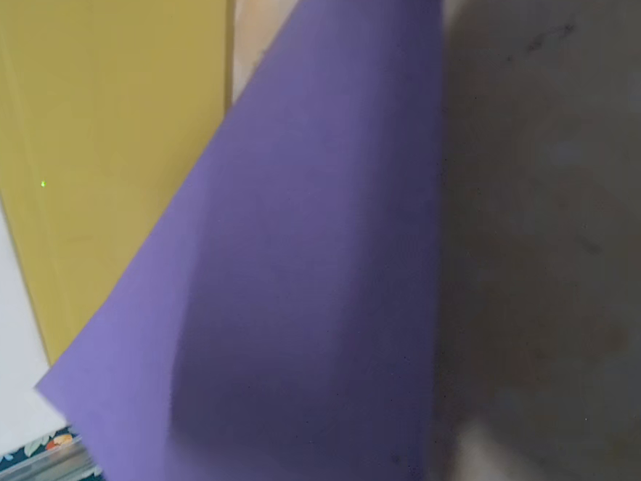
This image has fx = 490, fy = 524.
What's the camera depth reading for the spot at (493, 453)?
11.6 centimetres
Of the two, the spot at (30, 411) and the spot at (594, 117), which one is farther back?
the spot at (30, 411)
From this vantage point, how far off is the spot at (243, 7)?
14.6 centimetres
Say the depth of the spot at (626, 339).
8.6 centimetres
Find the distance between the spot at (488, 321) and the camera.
10.7 centimetres
